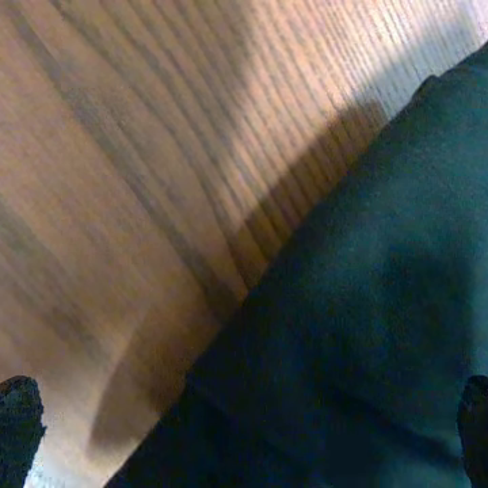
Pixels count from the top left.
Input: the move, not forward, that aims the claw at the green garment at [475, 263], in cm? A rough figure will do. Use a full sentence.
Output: In the wrist camera view, aligning the jaws with the green garment takes a move of 7cm right and 1cm up.
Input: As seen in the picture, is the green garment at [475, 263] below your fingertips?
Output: No.
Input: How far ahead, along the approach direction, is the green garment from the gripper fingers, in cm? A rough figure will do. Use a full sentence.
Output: Along where the gripper points, the separation between its tips and the green garment is 4cm.
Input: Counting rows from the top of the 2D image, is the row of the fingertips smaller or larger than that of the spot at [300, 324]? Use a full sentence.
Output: The row number is larger for the fingertips.
